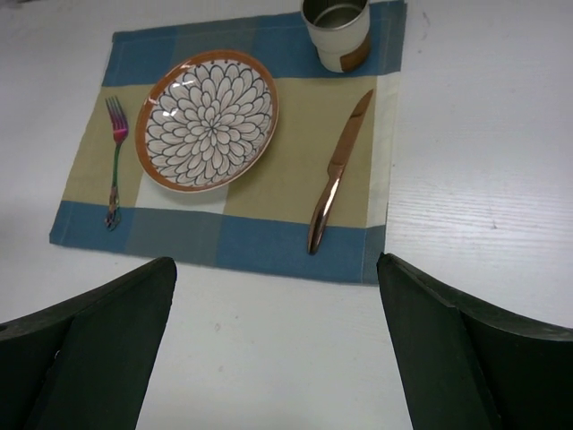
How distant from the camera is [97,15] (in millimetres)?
625

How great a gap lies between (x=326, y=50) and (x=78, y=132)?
410mm

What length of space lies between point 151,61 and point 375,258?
0.458 meters

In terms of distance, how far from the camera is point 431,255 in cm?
37.0

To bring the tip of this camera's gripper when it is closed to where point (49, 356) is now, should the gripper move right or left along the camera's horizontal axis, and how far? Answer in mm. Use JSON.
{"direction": "left", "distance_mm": 44}

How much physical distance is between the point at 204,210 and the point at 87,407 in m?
0.379

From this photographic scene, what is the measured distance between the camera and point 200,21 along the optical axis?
0.548 metres

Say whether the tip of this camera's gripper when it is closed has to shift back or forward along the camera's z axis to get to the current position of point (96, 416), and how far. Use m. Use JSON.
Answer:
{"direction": "back", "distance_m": 0.061}

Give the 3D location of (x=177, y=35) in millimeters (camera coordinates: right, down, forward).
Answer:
(-174, -287, 553)

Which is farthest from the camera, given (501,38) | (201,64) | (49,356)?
(201,64)

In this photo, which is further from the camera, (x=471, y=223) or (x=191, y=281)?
(x=191, y=281)

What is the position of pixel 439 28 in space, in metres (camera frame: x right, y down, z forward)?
(0.187, -0.235, 0.434)

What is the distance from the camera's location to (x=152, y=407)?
16.21 inches

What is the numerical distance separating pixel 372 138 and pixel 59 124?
0.506 metres

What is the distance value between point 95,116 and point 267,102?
298mm

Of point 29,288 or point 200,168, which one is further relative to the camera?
point 29,288

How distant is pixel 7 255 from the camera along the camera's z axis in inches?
21.04

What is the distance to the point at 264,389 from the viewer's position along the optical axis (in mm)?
382

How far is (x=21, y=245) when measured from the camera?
532mm

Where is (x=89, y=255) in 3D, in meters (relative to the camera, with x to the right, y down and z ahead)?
(-0.279, 0.053, 0.492)

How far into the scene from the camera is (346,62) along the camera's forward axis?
1.425 ft

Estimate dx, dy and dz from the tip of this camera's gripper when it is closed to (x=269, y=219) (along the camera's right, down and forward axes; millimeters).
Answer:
(-17, -18, 278)

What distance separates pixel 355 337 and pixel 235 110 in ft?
1.060

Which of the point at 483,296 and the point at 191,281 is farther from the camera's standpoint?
the point at 191,281

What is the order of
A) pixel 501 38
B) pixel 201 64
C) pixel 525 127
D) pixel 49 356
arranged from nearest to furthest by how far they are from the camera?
pixel 49 356 → pixel 525 127 → pixel 501 38 → pixel 201 64

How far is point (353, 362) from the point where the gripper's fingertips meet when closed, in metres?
0.262

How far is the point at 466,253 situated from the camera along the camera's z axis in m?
0.362
